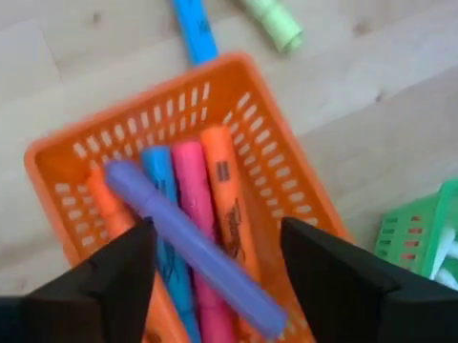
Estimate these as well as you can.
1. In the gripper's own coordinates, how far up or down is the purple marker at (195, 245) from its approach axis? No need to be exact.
Move the gripper 1 in down.
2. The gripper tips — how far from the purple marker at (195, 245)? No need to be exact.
Looks like 2 in.
